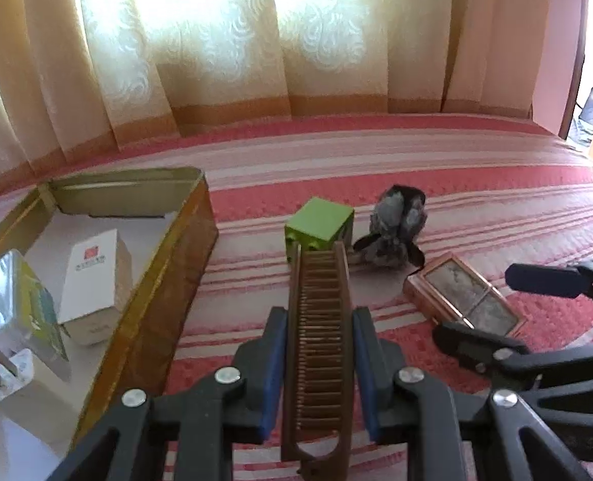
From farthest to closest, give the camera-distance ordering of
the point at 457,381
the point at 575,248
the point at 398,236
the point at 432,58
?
the point at 432,58
the point at 575,248
the point at 398,236
the point at 457,381

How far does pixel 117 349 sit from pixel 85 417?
0.033m

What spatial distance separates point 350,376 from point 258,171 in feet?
0.817

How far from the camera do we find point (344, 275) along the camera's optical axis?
126 mm

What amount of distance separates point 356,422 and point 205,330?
97 mm

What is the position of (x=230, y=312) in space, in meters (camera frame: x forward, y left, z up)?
(0.179, 0.039, -0.043)

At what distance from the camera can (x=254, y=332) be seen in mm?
167

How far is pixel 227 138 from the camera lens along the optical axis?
0.384m

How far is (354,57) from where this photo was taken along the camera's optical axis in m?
0.369

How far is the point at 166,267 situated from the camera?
14.9cm

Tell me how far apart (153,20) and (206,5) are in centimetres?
7.9

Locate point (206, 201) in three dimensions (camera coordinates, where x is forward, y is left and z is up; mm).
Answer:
(208, 62, 27)

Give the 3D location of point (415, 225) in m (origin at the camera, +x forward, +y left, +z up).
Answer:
(0.163, -0.065, 0.008)

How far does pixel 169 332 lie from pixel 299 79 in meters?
0.368

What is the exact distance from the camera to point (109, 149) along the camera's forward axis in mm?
378

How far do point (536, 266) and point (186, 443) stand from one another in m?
0.193

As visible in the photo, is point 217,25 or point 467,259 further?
point 217,25

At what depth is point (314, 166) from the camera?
312 mm

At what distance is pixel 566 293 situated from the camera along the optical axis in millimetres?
127

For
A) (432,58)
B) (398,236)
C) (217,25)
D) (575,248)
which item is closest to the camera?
(398,236)

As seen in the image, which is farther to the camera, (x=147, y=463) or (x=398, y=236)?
(x=398, y=236)

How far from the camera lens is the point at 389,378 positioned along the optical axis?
0.249 feet
